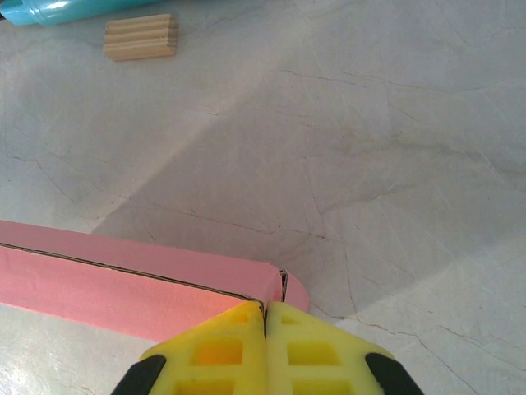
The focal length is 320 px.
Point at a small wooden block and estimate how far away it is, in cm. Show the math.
Position in the image: (145, 37)
Edge pixels: (104, 41), (176, 34)
Apparent size = sqrt((176 - 104)**2 + (41 - 34)**2) = 72 px
True size ~ 6.2 cm
Distance from the camera = focal length * true size / apparent size = 320 * 6.2 / 72 = 27.6 cm
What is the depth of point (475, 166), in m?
0.205
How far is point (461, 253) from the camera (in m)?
0.201
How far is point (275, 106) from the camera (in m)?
0.242
